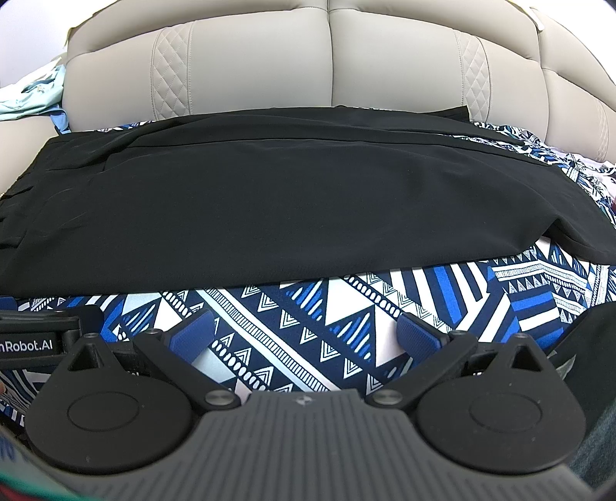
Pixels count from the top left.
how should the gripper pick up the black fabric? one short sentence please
pinch a loose edge or fold gently and lift slowly so it doesn't drag the sheet underneath.

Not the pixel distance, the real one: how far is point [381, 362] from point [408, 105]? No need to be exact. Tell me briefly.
Between point [381, 362] and point [408, 105], the distance is 0.58 m.

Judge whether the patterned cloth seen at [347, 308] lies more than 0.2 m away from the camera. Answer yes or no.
No

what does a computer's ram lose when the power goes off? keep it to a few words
the data stored in it

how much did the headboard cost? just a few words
can't tell from the photo

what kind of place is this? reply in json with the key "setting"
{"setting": "a bed with a padded headboard"}

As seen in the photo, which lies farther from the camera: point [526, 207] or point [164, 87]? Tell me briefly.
Of point [526, 207] and point [164, 87], the one with the larger depth is point [164, 87].

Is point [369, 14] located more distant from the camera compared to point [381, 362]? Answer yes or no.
Yes

